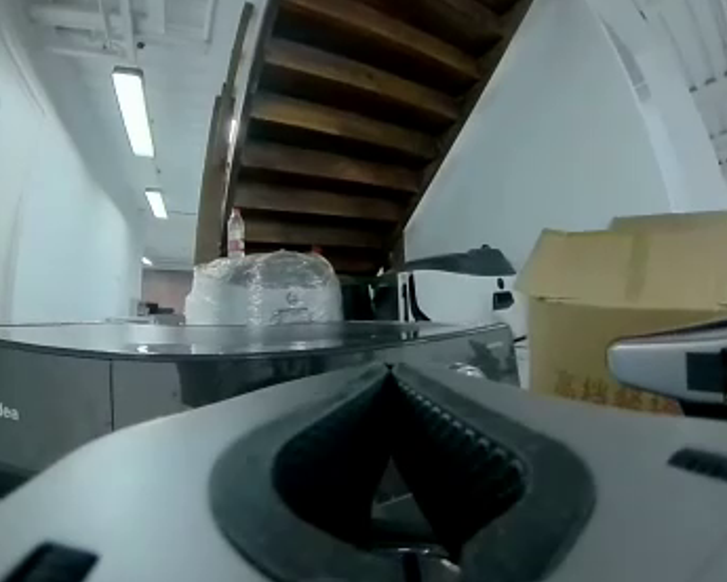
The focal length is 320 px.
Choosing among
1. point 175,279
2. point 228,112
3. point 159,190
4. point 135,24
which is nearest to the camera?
point 135,24

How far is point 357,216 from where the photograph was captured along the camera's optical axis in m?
2.057

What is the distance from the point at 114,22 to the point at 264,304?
172.3 centimetres

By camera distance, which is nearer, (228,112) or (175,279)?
(228,112)

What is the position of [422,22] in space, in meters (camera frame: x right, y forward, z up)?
(0.282, 1.189, 1.309)

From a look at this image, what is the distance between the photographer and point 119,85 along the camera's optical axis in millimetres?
1483

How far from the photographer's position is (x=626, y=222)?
1043 mm

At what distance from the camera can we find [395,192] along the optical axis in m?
2.118

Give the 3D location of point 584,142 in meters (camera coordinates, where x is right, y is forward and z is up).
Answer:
(1.021, 1.151, 0.636)

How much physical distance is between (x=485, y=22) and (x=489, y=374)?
174.4 centimetres

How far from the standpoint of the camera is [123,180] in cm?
320.6

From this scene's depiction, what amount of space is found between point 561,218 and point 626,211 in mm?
308

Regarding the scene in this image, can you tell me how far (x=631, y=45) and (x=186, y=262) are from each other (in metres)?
5.807

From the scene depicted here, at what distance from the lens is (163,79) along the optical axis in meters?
1.823

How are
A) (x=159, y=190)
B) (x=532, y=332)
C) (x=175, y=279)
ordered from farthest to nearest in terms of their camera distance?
(x=175, y=279)
(x=159, y=190)
(x=532, y=332)

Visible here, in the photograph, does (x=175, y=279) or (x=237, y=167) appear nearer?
(x=237, y=167)

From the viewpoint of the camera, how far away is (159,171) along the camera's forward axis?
3.266 metres

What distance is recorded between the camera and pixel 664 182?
90.2cm

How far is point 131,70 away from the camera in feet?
4.639

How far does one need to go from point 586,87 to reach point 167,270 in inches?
214.05

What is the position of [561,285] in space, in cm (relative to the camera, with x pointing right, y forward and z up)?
(50.2, 73.7, -0.6)

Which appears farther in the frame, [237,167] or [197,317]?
[237,167]

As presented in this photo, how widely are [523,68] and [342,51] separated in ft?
3.283
